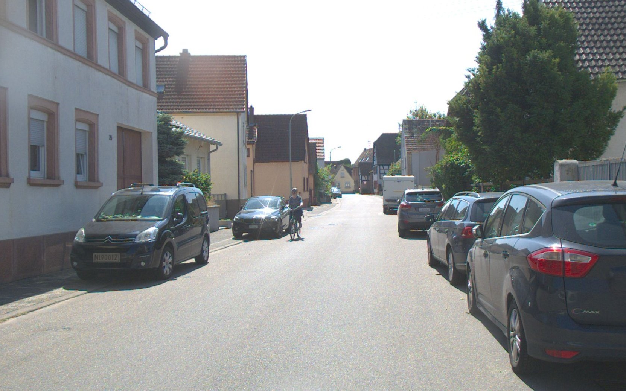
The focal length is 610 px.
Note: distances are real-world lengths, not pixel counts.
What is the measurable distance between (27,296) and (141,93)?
9131 millimetres

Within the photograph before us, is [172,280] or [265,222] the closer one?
[172,280]

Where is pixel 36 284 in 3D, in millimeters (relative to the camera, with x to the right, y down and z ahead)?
(-5133, 1578, 11319)

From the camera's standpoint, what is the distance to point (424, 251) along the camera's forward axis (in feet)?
51.8

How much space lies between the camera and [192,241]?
1317 cm

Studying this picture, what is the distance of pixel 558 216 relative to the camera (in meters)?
4.99

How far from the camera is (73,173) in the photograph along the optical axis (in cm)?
1376

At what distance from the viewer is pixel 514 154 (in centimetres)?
1751

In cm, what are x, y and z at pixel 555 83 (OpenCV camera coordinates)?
(661, -291, 1653)

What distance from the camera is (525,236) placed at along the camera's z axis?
17.6 ft

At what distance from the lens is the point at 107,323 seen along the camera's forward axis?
7.64 m

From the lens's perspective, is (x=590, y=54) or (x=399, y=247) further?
(x=590, y=54)

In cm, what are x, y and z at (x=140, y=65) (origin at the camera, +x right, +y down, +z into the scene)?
(-526, -377, 1853)

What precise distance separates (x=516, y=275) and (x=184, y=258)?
861cm

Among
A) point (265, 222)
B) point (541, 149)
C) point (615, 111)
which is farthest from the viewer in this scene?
point (265, 222)

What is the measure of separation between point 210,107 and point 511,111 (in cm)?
2546

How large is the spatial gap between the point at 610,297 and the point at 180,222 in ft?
30.8

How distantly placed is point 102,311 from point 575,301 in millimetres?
6409

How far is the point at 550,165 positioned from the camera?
1742 cm

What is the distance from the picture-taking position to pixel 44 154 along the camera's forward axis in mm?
13051

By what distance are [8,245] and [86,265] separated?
4.79 feet

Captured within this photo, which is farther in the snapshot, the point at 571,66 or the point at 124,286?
the point at 571,66

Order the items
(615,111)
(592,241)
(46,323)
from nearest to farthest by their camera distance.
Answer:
(592,241), (46,323), (615,111)
